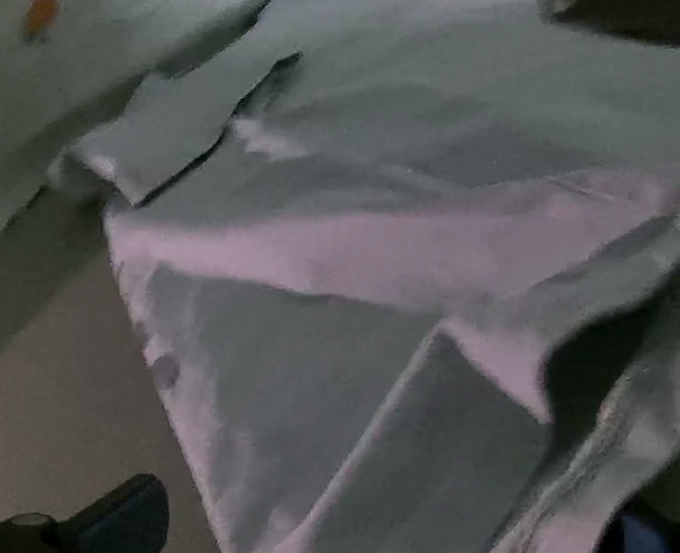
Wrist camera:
Q: From the spot at (115,30), how far is the spot at (191,12)?
[a] 48 mm [b] 126 mm [c] 77 mm [d] 204 mm
A: [c] 77 mm
Q: I want to know how far the spot at (191,12) is from the camera.
[a] 228 mm [b] 1002 mm [c] 612 mm [d] 374 mm
A: [c] 612 mm
Q: Could you work out the distance between the spot at (33,124) and the spot at (18,142)?
[a] 11 mm [b] 24 mm [c] 6 mm [d] 49 mm
A: [b] 24 mm
Q: Give the depth of the spot at (33,124) relative to the camera.
[a] 1300 mm [b] 606 mm [c] 282 mm
A: [b] 606 mm
Q: What's the camera's distance to the spot at (115,30)?
[a] 211 mm [b] 353 mm [c] 592 mm [d] 992 mm
A: [c] 592 mm
Q: quick q: the spot at (18,142) under 430 mm from the cam?
[a] Yes [b] No
A: [b] No
